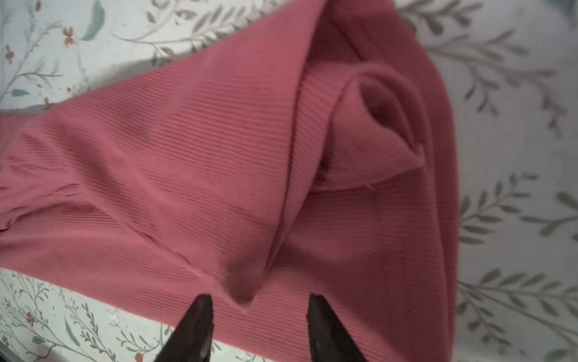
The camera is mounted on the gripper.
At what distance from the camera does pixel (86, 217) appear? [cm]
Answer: Approximately 15.1 cm.
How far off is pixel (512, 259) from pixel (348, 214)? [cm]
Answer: Estimated: 5.2 cm.
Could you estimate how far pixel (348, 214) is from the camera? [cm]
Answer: It's 10.4 cm away.
